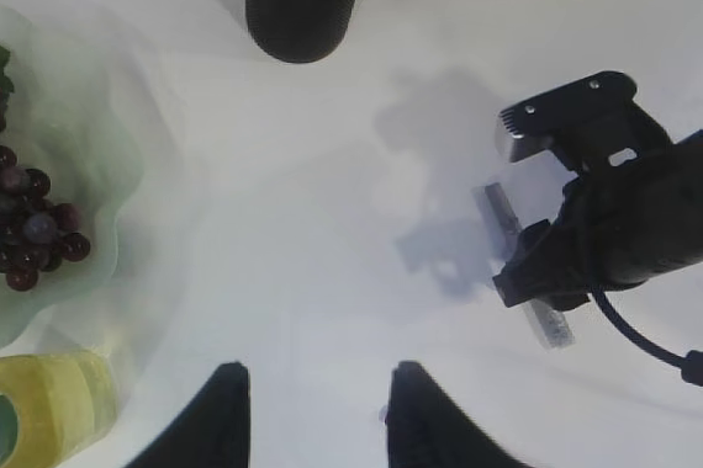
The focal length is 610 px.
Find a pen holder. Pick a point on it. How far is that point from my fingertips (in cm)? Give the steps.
Where the fingertips would meet: pixel (320, 404), depth ~ 12.0 cm
Pen holder: pixel (299, 19), depth ~ 40.7 cm
Ahead = object depth - fingertip depth = 40.7 - 12.0 = 28.7 cm
Right of the fingertips ~ -0.9 cm
Down from the fingertips ~ -18.3 cm
Distance = sqrt(ahead**2 + right**2 + down**2) = sqrt(28.7**2 + (-0.9)**2 + (-18.3)**2) = 34.0 cm
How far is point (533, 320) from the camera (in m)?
0.449
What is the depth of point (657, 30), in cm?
50.0
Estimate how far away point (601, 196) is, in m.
0.302
